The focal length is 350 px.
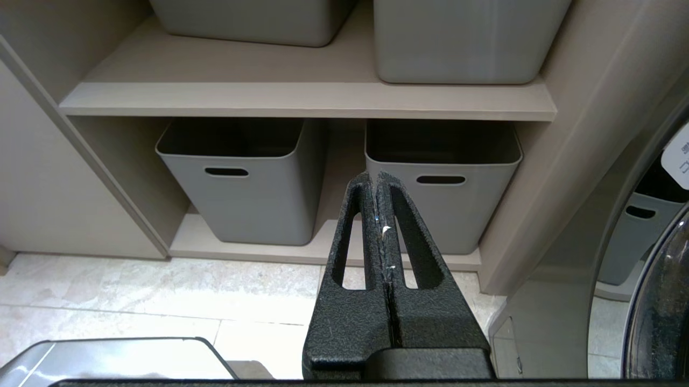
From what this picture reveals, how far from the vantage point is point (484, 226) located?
0.669m

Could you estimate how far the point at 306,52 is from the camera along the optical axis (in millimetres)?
580

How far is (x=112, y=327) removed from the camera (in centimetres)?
72.6

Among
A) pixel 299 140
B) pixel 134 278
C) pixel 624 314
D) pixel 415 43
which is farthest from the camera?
pixel 134 278

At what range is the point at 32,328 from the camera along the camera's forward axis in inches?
28.77

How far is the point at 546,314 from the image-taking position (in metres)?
0.458

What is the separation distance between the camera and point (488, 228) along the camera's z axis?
27.66 inches

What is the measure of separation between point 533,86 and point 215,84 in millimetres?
467

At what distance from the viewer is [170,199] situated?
79.8 cm

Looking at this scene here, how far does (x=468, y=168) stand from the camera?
1.792 ft

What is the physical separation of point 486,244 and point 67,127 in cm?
77.0

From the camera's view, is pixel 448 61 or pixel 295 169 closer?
pixel 448 61

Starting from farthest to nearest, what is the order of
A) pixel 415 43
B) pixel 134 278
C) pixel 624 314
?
pixel 134 278, pixel 415 43, pixel 624 314

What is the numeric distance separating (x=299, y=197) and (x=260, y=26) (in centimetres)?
30.3

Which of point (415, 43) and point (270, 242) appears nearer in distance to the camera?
point (415, 43)

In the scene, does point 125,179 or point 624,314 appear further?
point 125,179

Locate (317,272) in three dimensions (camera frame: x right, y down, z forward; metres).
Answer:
(-0.068, 0.184, 0.802)

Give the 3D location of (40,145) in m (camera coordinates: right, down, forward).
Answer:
(-0.493, -0.075, 0.552)

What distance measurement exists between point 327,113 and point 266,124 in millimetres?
407

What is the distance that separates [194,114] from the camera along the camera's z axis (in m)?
0.508

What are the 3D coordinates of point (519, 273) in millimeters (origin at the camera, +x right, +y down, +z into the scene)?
(325, 153, 655)

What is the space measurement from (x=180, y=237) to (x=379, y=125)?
1.761ft

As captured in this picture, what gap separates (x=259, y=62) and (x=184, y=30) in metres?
0.172
